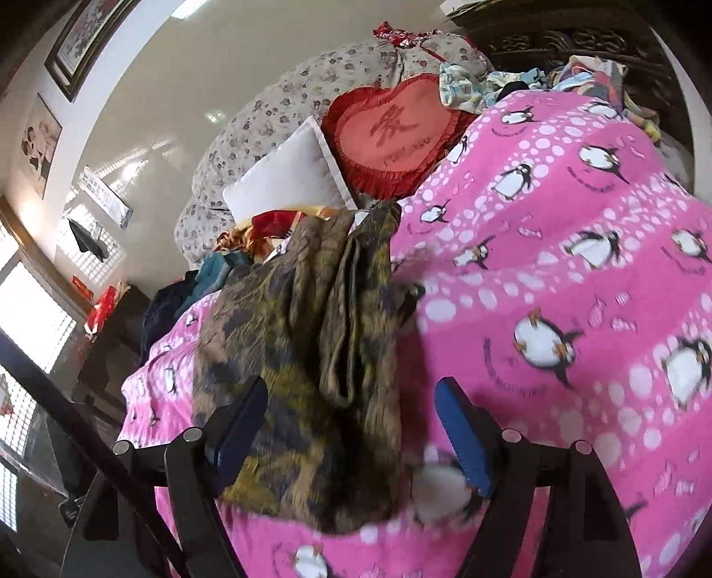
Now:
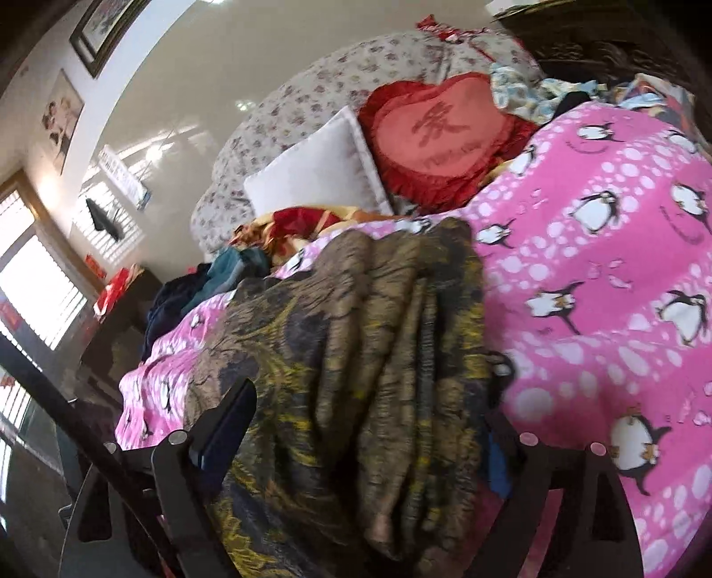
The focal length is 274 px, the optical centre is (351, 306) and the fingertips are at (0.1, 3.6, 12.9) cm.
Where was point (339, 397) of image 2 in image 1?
[302, 308]
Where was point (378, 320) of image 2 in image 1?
[324, 262]
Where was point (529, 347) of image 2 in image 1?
[439, 278]
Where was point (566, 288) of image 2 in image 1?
[482, 242]
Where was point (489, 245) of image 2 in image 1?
[430, 223]
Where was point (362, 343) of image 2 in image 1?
[314, 277]
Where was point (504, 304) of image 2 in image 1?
[434, 261]
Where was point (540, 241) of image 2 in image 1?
[469, 213]
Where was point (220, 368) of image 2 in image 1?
[223, 324]
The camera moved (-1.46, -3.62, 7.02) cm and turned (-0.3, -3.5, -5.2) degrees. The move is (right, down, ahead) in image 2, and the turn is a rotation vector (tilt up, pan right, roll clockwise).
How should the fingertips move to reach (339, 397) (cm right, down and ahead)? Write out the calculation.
In image 1: (302, 308)
Lens distortion: small
With the camera's turn undone = (302, 308) rotated by (0.3, 3.5, 5.2) degrees = (319, 303)
Shift in y = 303 - 397 = -94 px
Pixels from centre = 303 - 306 = -3 px
Depth = (focal length × move down - pixels from centre × move ahead) / shift = (274 × (-3.62) - (-3) × 7.02) / (-94) = (-991.88 - (-21.06)) / (-94) = -970.82 / (-94) = 10.3 cm
Right of the camera ≈ -0.5 cm
Down from the camera ≈ 3.6 cm
From the fingertips = (right, down, depth) - fingertips = (-0.5, 3.6, 10.3) - (0.1, 3.6, 12.9) = (-0.6, 0.0, -2.6) cm
Would the fingertips close on that exact spot? maybe
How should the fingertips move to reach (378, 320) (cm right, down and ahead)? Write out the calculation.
In image 1: (324, 262)
Lens distortion: small
With the camera's turn undone = (324, 262) rotated by (0.3, 3.5, 5.2) degrees = (345, 259)
Shift in y = 259 - 320 = -61 px
Pixels from centre = 259 - 306 = -47 px
Depth = (focal length × move down - pixels from centre × move ahead) / shift = (274 × (-3.62) - (-47) × 7.02) / (-61) = (-991.88 - (-329.94)) / (-61) = -661.94 / (-61) = 10.9 cm
Right of the camera = (x - centre x) × depth / focal length = (378 - 351) × 10.9 / 274 = 1.1 cm
Down from the camera = (y - centre y) × depth / focal length = (320 - 306) × 10.9 / 274 = 0.6 cm
From the fingertips = (right, down, depth) - fingertips = (1.1, 0.6, 10.9) - (0.1, 3.6, 12.9) = (1.0, -3.0, -2.0) cm
Would the fingertips close on that exact spot? no
